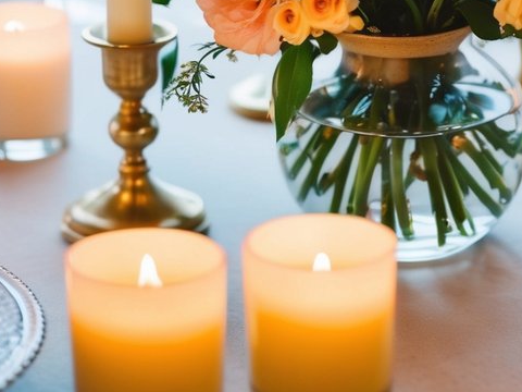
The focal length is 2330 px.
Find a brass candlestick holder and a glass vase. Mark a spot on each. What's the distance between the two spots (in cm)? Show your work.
Brass candlestick holder: at (133, 145), depth ~ 111.2 cm
Glass vase: at (410, 139), depth ~ 106.7 cm
Difference in the image plane ~ 13.2 cm
Depth difference = 111.2 - 106.7 = 4.5 cm
Total distance = sqrt(difference in the image plane**2 + depth difference**2) = sqrt(13.2**2 + 4.5**2) = 13.9 cm
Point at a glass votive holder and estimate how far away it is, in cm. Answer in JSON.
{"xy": [148, 338], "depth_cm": 91.8}
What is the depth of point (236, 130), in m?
1.251
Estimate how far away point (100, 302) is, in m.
0.923
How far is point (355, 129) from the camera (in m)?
1.068
